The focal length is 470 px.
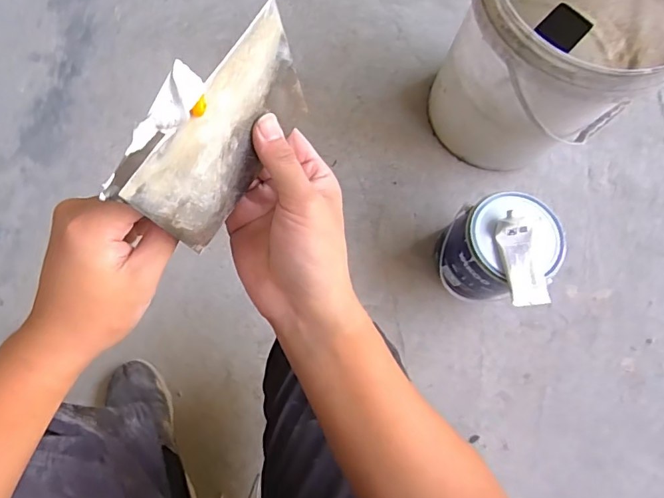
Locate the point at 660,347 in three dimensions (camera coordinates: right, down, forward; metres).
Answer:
(0.568, 0.167, 0.901)

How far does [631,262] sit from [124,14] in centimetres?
112.0

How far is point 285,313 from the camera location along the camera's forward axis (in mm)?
297

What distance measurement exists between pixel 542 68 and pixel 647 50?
0.871 feet

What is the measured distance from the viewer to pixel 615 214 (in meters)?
0.964

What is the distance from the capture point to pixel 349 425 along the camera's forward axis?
0.318m

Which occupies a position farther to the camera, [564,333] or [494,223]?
[564,333]

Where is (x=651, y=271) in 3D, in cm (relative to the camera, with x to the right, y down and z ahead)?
(58.6, 3.7, 94.2)

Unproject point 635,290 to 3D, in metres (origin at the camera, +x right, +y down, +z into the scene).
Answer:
(0.548, 0.071, 0.926)

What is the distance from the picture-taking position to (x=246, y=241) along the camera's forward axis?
30.9cm

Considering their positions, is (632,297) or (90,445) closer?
(90,445)

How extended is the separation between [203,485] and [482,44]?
0.806 meters

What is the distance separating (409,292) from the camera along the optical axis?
0.846 meters

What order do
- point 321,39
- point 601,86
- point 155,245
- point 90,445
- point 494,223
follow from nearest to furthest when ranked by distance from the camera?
point 155,245 < point 90,445 < point 601,86 < point 494,223 < point 321,39

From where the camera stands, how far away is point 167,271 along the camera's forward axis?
803 millimetres

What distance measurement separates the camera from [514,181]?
952 millimetres

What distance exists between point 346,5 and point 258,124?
90.0cm

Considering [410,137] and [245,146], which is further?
[410,137]

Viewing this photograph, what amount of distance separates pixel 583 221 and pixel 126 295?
90.8 cm

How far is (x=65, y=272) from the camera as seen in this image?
248 millimetres

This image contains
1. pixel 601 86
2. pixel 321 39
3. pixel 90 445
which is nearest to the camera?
pixel 90 445

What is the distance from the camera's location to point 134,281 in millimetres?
269
